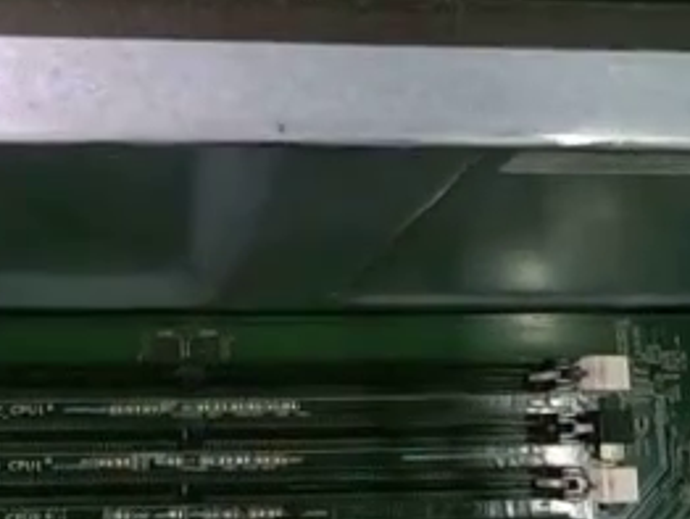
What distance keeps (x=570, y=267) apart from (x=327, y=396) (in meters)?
0.06

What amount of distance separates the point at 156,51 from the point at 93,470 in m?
0.15

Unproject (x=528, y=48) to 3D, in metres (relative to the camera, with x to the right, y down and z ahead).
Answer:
(0.011, -0.013, 0.066)

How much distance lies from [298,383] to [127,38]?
0.15 m

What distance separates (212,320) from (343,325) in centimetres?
2.7

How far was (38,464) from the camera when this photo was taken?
19.7 centimetres

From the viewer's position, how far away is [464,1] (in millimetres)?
66

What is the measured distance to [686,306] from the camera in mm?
219

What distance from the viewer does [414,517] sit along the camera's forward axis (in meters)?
0.21

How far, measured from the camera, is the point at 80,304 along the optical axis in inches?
7.61

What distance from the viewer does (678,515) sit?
0.22 metres

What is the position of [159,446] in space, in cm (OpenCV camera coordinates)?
(-3.6, 3.6, 20.2)

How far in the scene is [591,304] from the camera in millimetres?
211

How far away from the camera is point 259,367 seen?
0.21 metres

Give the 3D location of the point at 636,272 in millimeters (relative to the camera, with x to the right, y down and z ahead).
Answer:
(48, 2, 179)

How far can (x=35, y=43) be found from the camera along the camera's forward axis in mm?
61
